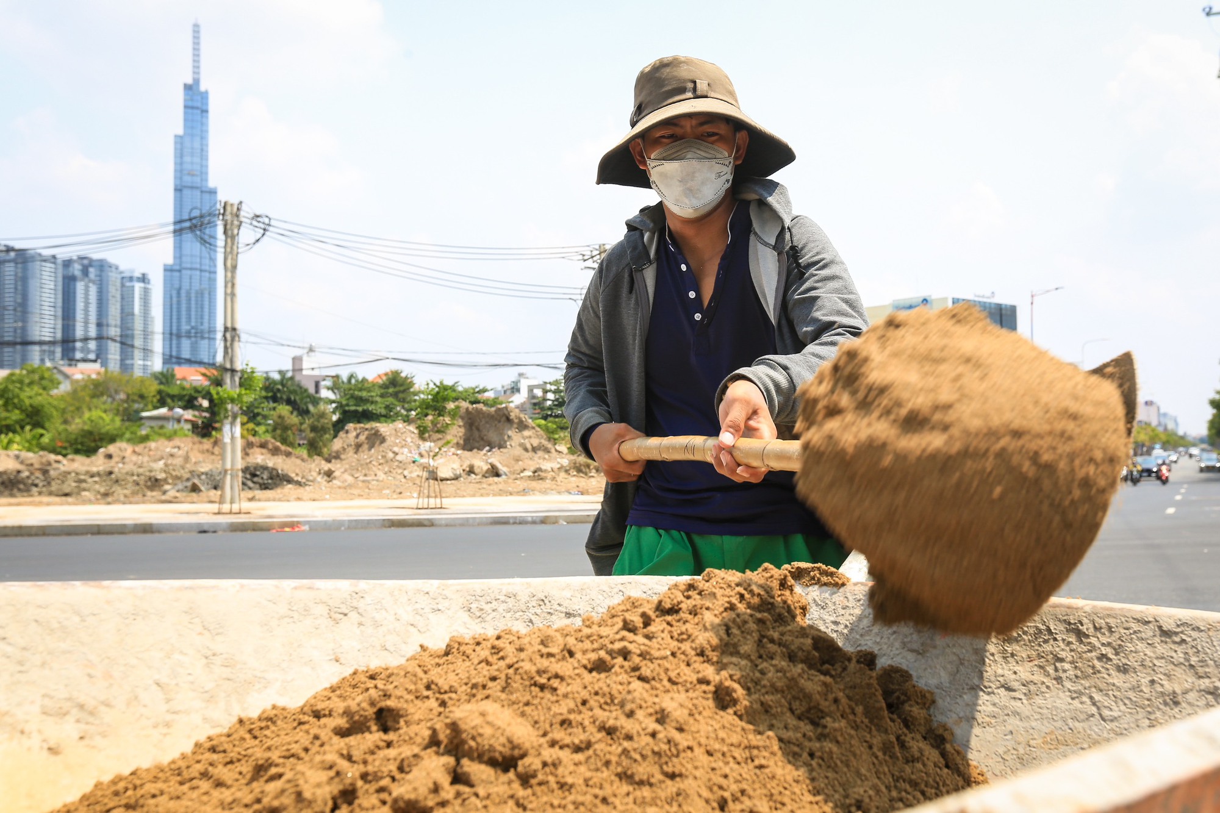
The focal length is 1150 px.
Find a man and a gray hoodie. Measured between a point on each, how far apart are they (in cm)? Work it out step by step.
Man: at (703, 335), depth ~ 205.8 cm
Gray hoodie: at (626, 310), depth ~ 215.4 cm
Difference in the image plane ~ 14.6 cm
Depth difference = 215.4 - 205.8 = 9.6 cm
Straight-line distance = sqrt(difference in the image plane**2 + depth difference**2) = sqrt(14.6**2 + 9.6**2) = 17.5 cm
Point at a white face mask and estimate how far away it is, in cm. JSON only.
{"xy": [690, 176], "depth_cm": 208.9}
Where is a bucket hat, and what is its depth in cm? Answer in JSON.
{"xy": [688, 100], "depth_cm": 205.1}
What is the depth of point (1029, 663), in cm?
151.9
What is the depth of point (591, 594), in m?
1.712
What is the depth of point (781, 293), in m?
1.992
